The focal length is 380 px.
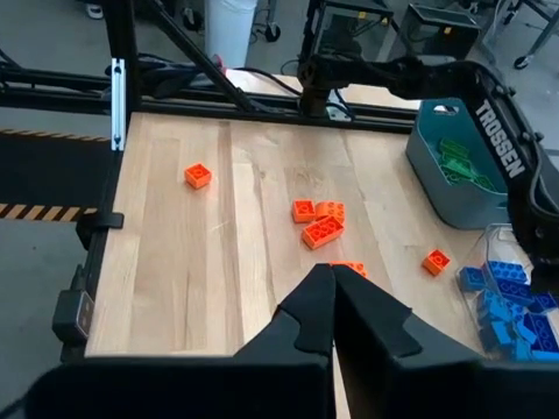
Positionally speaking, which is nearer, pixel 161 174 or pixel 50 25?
pixel 161 174

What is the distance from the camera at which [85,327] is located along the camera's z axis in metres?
0.442

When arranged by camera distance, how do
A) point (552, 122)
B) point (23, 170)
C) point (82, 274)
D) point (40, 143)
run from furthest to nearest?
point (552, 122) > point (40, 143) > point (23, 170) > point (82, 274)

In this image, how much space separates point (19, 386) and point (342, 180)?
114.5 cm

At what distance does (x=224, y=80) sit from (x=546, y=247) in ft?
1.958

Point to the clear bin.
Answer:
[499,243]

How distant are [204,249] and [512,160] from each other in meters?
0.413

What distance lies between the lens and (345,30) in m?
2.269

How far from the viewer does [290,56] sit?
2.593 m

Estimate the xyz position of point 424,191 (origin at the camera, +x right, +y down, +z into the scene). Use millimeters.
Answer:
(288, -36, 733)

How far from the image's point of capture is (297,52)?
264.7cm

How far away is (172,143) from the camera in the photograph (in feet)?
2.262

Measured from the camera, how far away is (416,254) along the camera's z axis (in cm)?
62.7

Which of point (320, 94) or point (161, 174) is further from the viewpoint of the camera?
point (320, 94)

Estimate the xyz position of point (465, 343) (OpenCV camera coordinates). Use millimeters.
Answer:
(272, 197, 535)

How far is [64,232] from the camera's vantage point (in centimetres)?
148.8

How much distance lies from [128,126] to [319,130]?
0.371 meters

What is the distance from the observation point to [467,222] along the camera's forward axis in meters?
0.663
